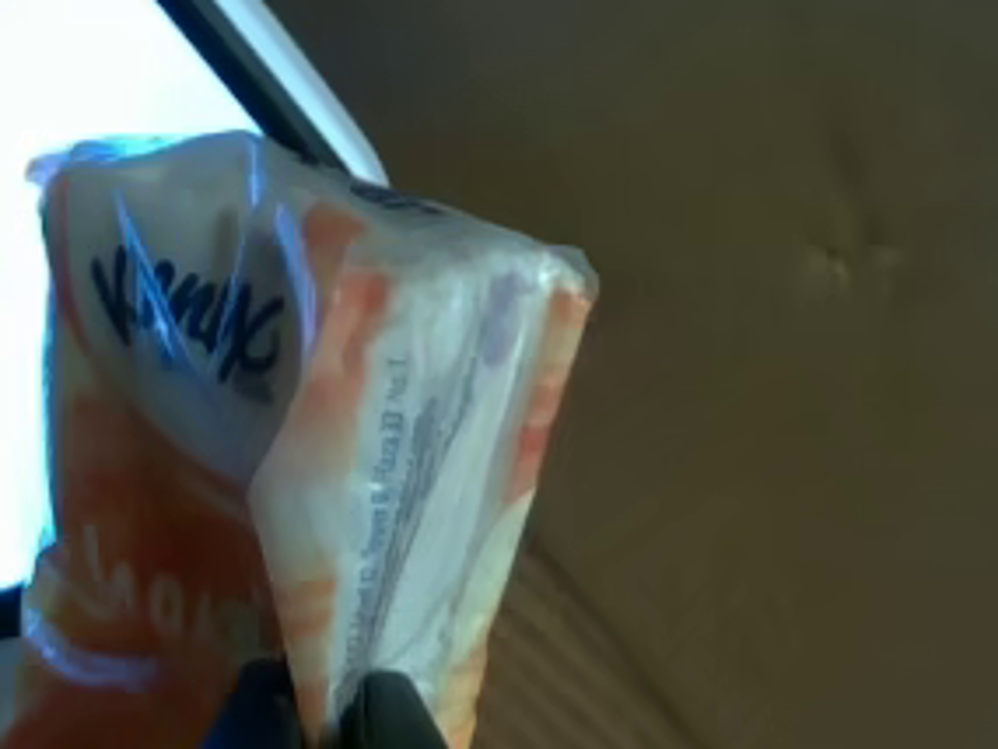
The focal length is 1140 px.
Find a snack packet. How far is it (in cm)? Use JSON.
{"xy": [316, 334], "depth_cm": 8.7}
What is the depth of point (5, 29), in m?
0.143
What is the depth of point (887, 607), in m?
0.272
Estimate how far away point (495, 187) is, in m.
0.248
